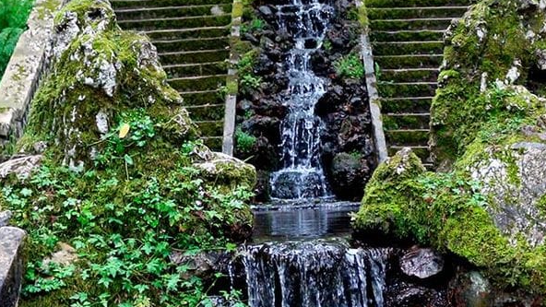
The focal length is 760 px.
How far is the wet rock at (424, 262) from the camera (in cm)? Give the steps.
Edges: (398, 264), (444, 264)
Real size ≈ 35.8 cm
Apparent size = 444 - 398 = 46 px
Depth = focal length * real size / apparent size = 760 * 35.8 / 46 = 591.5 cm
